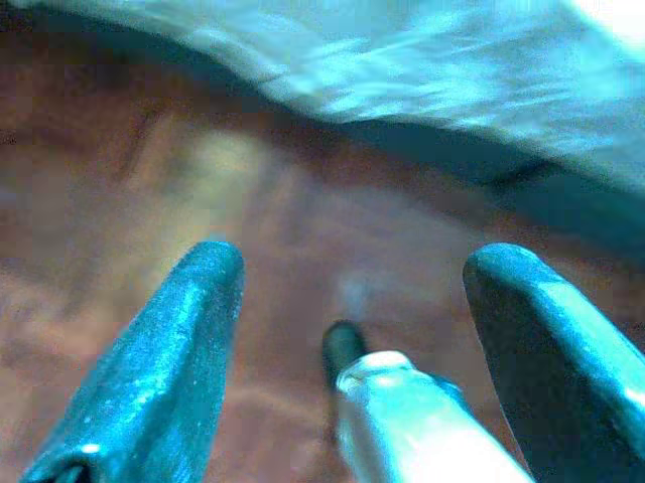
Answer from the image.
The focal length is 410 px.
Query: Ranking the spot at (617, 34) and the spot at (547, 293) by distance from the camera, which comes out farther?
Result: spot at (617, 34)
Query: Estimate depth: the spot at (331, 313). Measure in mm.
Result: 648
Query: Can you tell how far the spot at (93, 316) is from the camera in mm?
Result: 629
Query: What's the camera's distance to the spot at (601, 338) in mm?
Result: 62
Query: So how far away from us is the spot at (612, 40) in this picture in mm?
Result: 268
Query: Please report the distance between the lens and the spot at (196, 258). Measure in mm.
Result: 84
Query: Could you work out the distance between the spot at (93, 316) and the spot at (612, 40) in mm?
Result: 706
